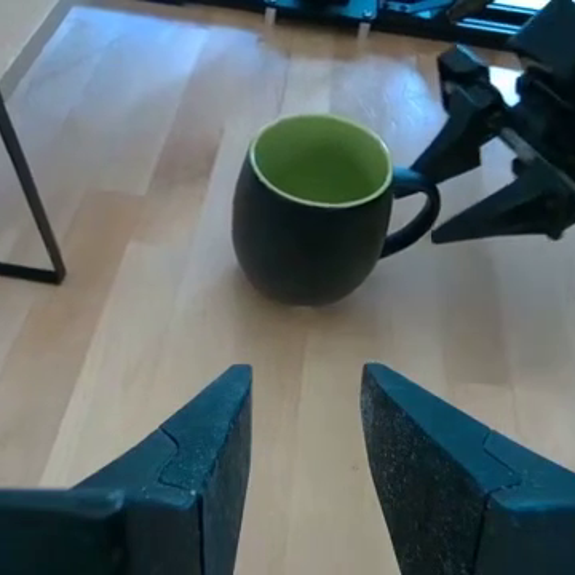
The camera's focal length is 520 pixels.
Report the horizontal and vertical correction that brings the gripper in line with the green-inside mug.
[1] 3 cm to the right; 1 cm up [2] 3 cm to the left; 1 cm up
1
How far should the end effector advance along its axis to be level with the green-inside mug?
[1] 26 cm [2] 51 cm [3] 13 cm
1
